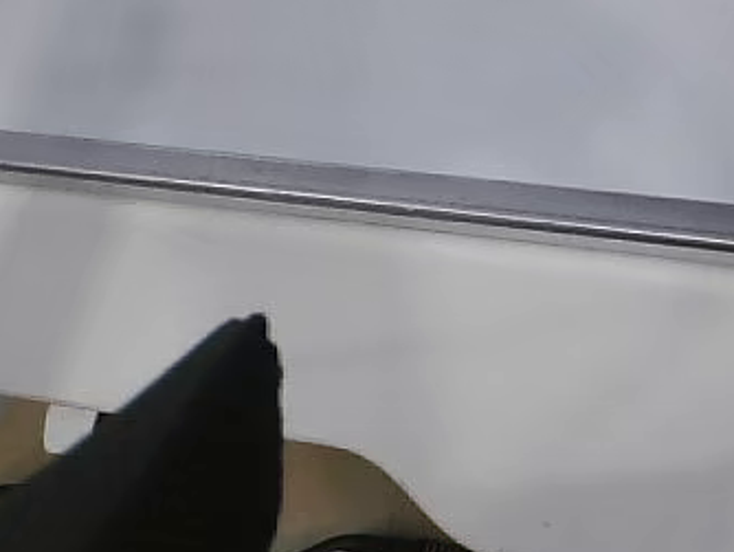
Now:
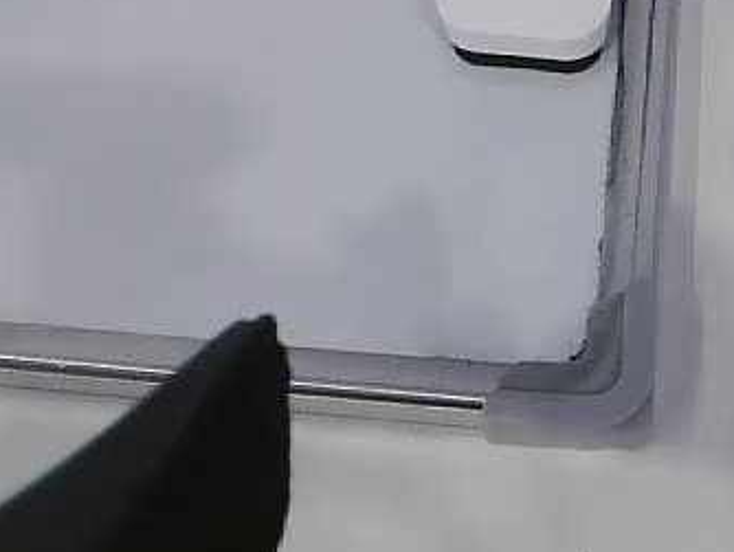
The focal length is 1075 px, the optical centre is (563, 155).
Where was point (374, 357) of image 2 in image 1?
[688, 203]
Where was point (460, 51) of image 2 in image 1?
out of view
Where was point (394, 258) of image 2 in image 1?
[699, 104]
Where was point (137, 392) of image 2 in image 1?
[477, 231]
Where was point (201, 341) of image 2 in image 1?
[527, 186]
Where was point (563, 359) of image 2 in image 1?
out of view
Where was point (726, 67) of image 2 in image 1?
out of view
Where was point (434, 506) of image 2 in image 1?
out of view
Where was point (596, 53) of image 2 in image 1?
out of view
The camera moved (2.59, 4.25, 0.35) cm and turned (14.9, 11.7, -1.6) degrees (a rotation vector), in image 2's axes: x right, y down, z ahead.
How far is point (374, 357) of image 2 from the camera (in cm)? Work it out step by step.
Same point in image 1: (688, 203)
Lens distortion: small
With the camera's turn undone = (688, 203) rotated by (-14.9, -11.7, 1.6) degrees = (462, 494)
Parallax in y = 494 - 357 = 137 px
Pixels from centre = 494 - 155 = 339 px
Depth = (focal length * move down - pixels from centre * move ahead) / parallax = (1075 * 4.25 - 339 * 0.35) / 137 = (4568.75 - 118.65) / 137 = 4450.1 / 137 = 32.5 cm
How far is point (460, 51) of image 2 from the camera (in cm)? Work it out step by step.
Same point in image 1: out of view, so can't triangulate
Estimated depth ≈ 38.7 cm
